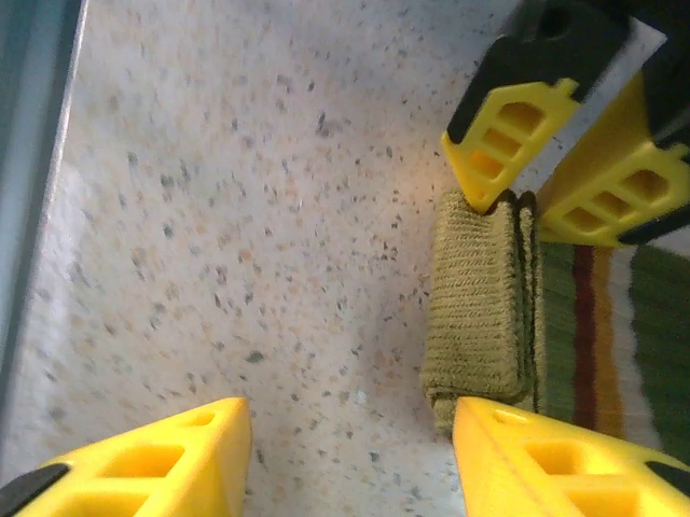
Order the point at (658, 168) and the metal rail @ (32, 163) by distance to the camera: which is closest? It's the point at (658, 168).
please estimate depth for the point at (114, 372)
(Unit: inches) The camera is 5 in from the point at (114, 372).
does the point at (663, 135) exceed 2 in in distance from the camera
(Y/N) Y
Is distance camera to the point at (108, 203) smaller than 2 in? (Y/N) N
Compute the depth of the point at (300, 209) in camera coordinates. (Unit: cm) About 15 cm.
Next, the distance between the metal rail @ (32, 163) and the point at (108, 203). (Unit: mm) approx 24 mm
